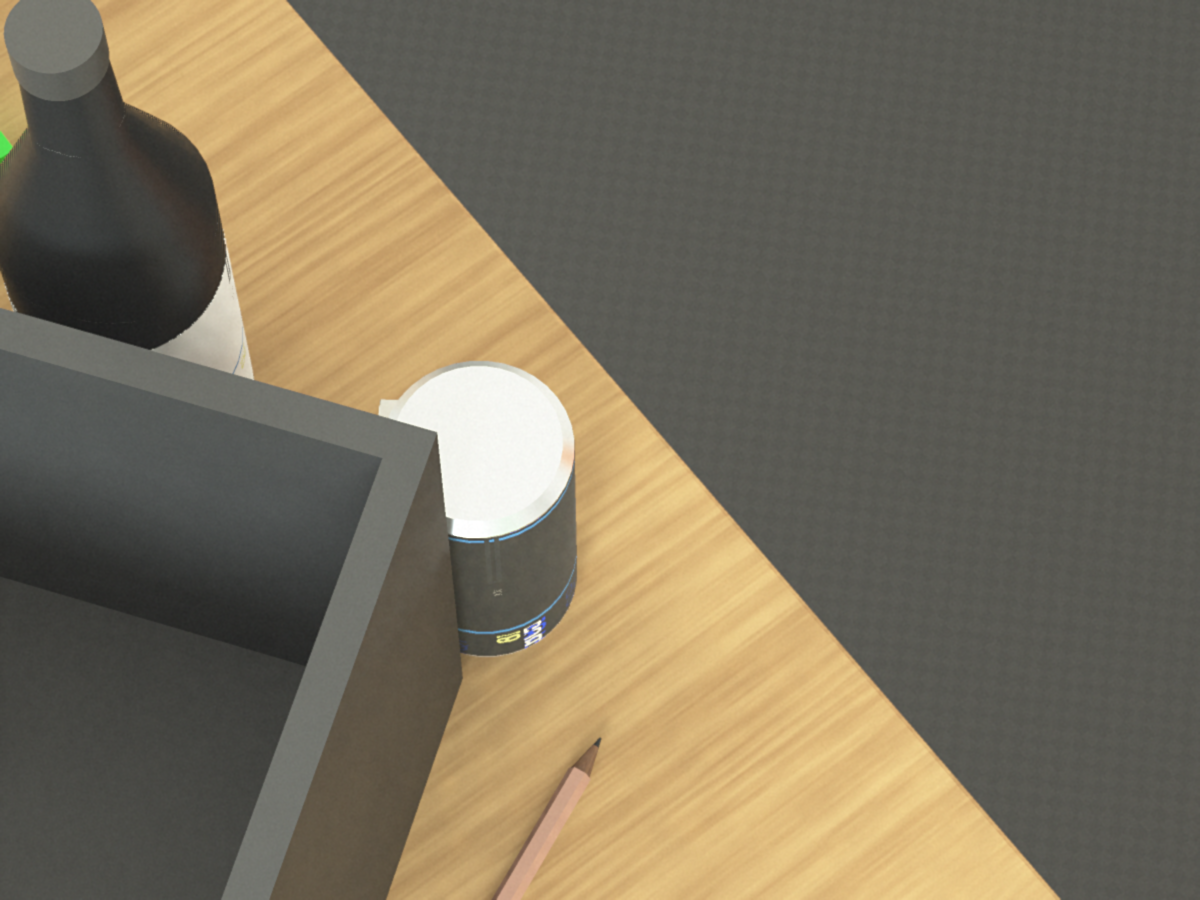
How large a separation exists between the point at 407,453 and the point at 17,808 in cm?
26.7

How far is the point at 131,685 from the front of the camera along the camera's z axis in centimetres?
135.5

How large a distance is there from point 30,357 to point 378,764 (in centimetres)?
17.9

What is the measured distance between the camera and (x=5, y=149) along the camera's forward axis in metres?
1.41

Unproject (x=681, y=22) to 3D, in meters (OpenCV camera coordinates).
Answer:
(0.056, -0.292, 2.536)

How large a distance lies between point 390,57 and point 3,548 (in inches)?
48.16

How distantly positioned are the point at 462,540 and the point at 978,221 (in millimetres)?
1266

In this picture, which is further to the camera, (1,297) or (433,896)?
(1,297)

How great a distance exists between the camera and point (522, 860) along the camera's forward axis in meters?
1.32

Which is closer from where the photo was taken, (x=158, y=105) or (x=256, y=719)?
(x=256, y=719)

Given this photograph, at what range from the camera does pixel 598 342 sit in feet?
8.00

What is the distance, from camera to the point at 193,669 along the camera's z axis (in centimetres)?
135.7

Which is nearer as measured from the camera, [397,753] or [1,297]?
[397,753]

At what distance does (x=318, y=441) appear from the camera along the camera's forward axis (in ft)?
3.80

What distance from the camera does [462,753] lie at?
4.420 ft

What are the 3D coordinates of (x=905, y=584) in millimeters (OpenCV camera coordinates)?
(195, 86, 2368)

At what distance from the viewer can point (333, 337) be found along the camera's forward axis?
141.5 centimetres
